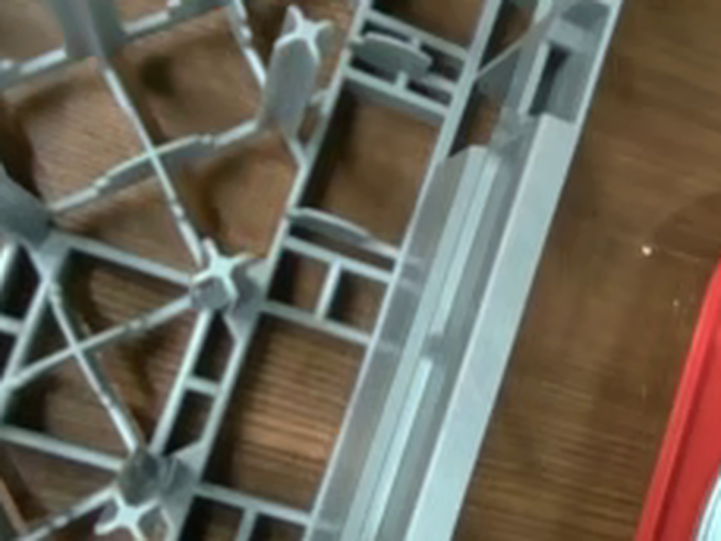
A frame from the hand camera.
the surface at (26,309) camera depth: 0.29 metres
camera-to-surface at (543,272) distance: 0.32 metres
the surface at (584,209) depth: 0.33 metres
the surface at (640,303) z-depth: 0.33 metres
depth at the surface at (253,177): 0.31 metres
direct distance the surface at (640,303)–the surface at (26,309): 0.18 metres
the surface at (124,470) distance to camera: 0.29 metres
